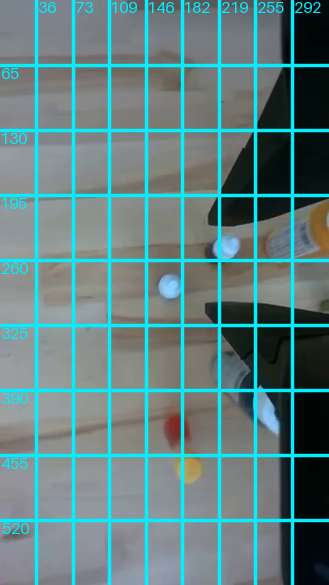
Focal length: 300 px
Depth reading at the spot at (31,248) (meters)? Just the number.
0.237
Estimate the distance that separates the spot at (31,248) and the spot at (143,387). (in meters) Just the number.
0.144
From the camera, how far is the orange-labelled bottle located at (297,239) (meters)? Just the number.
0.206
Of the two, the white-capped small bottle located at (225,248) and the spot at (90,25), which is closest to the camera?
white-capped small bottle located at (225,248)
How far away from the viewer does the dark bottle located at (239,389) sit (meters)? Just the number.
0.184
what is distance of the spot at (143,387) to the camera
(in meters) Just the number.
0.240
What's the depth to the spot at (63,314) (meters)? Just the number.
0.237
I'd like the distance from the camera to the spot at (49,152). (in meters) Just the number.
0.243
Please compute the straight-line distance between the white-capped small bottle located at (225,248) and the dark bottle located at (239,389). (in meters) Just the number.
0.097
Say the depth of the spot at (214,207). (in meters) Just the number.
0.099
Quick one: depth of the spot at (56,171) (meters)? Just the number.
0.242
